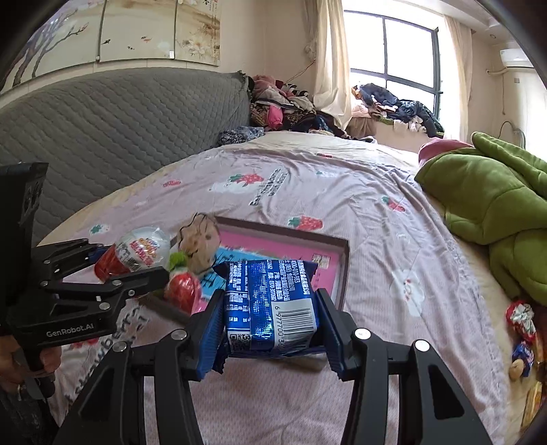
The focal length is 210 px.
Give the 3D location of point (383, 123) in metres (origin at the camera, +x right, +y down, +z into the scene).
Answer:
(1.410, -1.468, 2.077)

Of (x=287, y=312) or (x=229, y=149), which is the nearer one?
(x=287, y=312)

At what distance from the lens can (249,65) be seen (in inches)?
69.93

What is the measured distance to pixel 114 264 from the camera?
13.6cm

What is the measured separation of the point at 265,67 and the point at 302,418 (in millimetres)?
3092

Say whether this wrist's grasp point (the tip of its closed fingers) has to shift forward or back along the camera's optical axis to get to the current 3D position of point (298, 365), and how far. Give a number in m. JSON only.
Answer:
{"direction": "forward", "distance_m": 0.072}

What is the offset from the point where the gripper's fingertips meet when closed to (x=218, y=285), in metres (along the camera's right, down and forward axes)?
(-0.081, 0.032, 0.176)

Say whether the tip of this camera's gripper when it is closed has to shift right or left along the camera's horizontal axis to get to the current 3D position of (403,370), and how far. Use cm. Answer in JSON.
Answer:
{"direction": "right", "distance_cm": 5.1}

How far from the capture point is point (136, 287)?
0.12 m

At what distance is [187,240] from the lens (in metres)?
0.34

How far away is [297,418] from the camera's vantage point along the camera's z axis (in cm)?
15.1

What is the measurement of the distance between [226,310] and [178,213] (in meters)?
0.46

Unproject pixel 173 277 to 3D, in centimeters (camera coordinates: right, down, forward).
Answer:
(-12.9, 4.9, 25.2)

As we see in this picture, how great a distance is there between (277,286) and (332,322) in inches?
1.42

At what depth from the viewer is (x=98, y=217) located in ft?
1.57

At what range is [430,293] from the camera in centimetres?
26.4

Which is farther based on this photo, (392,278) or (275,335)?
(392,278)

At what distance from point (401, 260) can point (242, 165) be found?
0.63 meters

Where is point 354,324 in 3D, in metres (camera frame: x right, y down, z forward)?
(0.036, 0.037, 0.081)

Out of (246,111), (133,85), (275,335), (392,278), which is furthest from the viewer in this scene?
(246,111)

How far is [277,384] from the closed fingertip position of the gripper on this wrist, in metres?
0.13

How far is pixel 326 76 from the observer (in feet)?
5.93

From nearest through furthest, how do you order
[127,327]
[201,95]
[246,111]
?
1. [127,327]
2. [201,95]
3. [246,111]

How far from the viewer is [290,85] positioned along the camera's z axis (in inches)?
83.24

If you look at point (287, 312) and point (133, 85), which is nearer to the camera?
point (287, 312)

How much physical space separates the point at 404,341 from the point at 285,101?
2.08 metres

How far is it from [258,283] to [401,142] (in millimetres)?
2898
